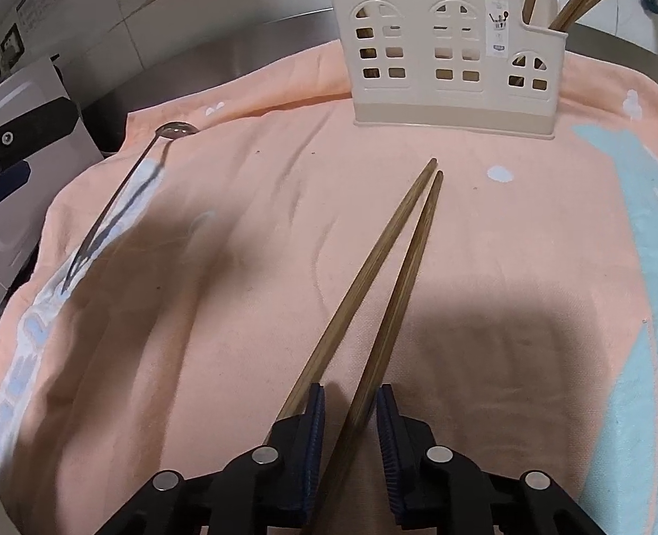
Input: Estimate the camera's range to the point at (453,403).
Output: 4.4 inches
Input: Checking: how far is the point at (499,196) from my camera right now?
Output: 7.4 inches
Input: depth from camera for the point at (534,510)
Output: 1.7 inches
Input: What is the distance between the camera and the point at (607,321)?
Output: 4.5 inches
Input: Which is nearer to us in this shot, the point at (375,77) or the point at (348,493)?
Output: the point at (348,493)
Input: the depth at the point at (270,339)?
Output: 5.9 inches
